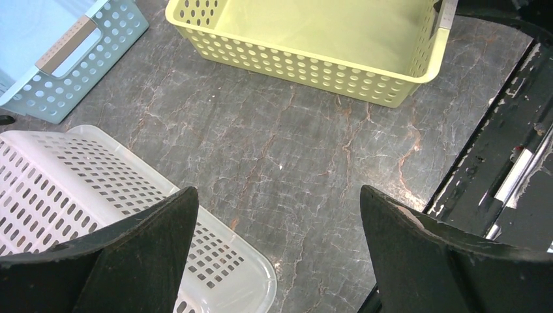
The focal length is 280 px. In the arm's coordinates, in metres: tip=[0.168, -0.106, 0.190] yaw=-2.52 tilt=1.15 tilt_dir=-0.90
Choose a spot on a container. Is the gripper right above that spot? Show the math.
Container: at (356, 48)
Going straight down, the gripper lands at: (298, 214)
Offset right in the picture ≈ 0.081 m
Offset up in the picture ≈ 0.213 m
Picture right, in the arm's axes = (cos(yaw), sin(yaw)) = (cos(-2.52), sin(-2.52)) = (-0.813, -0.582)
Picture up, in the arm's axes = (-sin(yaw), cos(yaw)) = (0.582, -0.813)
Move = offset right * picture right + offset up * picture up = 0.081 * (-0.813, -0.582) + 0.213 * (0.582, -0.813) = (0.058, -0.220) m
New position = tip + move = (0.168, -0.106) + (0.058, -0.220) = (0.226, -0.326) m
Length of the move = sqrt(0.058^2 + (-0.220)^2) = 0.228 m
Lined up (within 0.02 m)? 0.228 >= 0.02, so no
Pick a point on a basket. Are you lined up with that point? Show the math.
Basket: at (56, 60)
Going straight down, the gripper lands at: (298, 214)
Offset right in the picture ≈ -0.267 m
Offset up in the picture ≈ 0.172 m
Picture right, in the arm's axes = (cos(yaw), sin(yaw)) = (cos(-2.52), sin(-2.52)) = (-0.813, -0.582)
Picture up, in the arm's axes = (-sin(yaw), cos(yaw)) = (0.582, -0.813)
Move = offset right * picture right + offset up * picture up = -0.267 * (-0.813, -0.582) + 0.172 * (0.582, -0.813) = (0.317, 0.016) m
New position = tip + move = (0.168, -0.106) + (0.317, 0.016) = (0.485, -0.090) m
Length of the move = sqrt(0.317^2 + 0.016^2) = 0.317 m
Lined up (within 0.02 m)? 0.317 >= 0.02, so no
